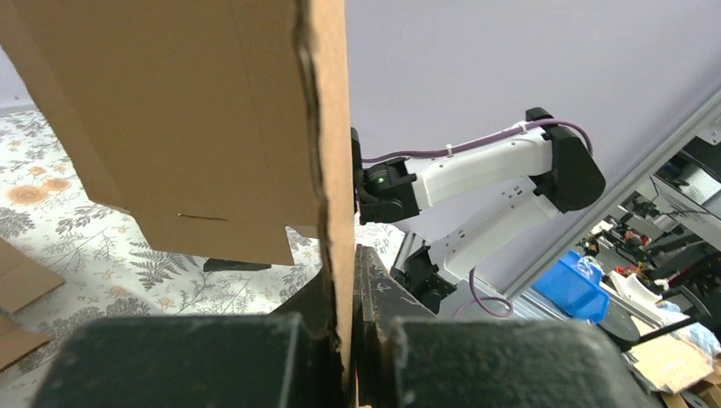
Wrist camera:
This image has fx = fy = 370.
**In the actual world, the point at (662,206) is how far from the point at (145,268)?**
118.9 centimetres

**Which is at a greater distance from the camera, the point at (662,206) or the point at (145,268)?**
the point at (662,206)

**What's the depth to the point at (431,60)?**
76.9 centimetres

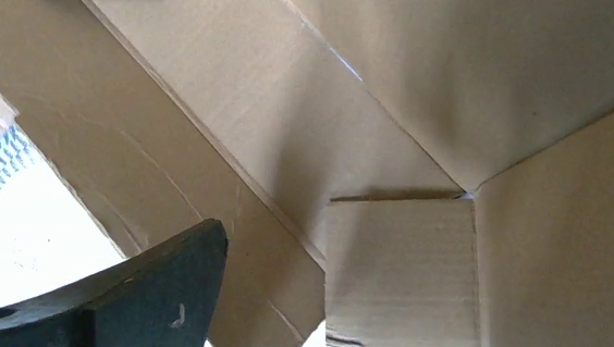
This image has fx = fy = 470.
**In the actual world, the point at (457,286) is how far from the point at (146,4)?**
15.1 centimetres

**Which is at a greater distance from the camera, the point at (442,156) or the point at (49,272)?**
the point at (49,272)

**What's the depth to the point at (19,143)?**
24.5 centimetres

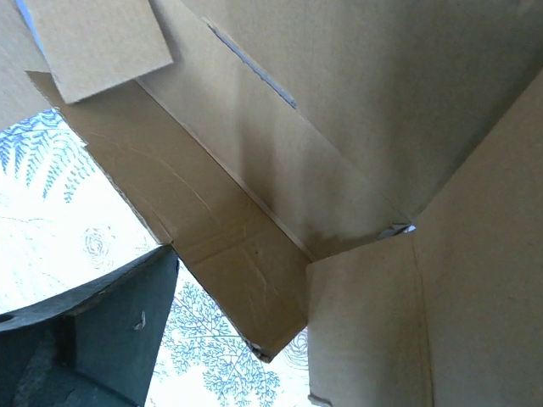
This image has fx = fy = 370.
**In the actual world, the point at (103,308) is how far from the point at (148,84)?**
15.1 centimetres

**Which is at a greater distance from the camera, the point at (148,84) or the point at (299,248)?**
the point at (148,84)

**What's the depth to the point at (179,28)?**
17.4 centimetres

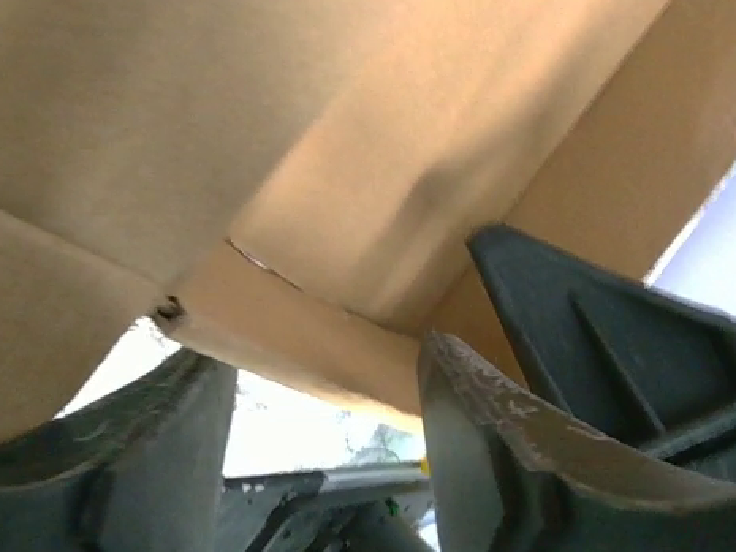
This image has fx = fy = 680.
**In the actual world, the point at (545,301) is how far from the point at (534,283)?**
0.6 centimetres

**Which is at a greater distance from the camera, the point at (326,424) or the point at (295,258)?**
the point at (326,424)

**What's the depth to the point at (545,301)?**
20.9 centimetres

